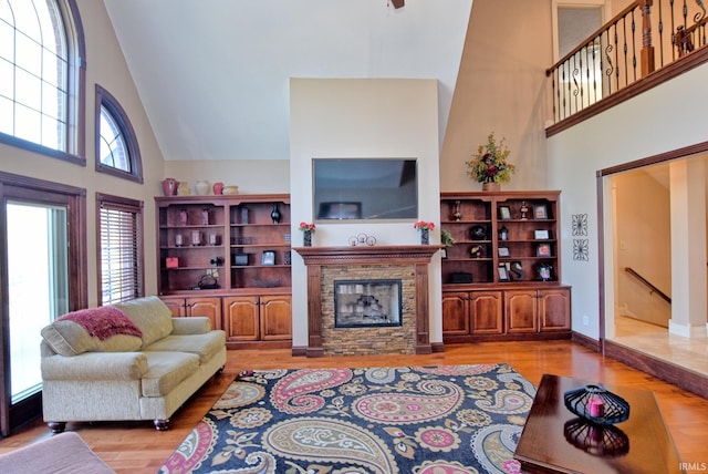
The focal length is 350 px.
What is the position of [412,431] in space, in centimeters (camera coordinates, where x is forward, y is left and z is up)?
(274, -46, -153)

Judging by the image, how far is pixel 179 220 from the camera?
5395mm

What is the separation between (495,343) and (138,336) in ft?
14.7

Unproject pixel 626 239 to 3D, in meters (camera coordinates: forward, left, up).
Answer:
(6.20, -4.86, -0.05)

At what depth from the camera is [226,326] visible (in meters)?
4.91

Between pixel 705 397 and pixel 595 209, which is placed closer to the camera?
pixel 705 397

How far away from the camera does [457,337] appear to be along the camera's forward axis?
5070 millimetres

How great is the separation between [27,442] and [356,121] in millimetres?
4567

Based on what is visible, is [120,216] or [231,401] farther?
[120,216]

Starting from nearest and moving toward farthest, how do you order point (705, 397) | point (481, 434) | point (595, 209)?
point (481, 434), point (705, 397), point (595, 209)

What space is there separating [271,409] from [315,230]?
2232 mm

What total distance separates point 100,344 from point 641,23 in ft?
28.3

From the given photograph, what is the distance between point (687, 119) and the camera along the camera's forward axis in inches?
134

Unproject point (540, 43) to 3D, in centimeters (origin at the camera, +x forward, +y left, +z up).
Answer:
(588, -315, 326)

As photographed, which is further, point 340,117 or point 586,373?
point 340,117

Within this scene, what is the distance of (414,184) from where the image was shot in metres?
4.70

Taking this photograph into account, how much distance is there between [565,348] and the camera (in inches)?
189

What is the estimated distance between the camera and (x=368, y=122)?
15.4 ft

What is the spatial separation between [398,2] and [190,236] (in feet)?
14.1

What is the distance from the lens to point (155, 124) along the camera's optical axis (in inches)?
203

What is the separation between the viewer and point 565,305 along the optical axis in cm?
519

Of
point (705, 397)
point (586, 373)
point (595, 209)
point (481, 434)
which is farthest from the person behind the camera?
point (595, 209)

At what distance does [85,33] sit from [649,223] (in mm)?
8620
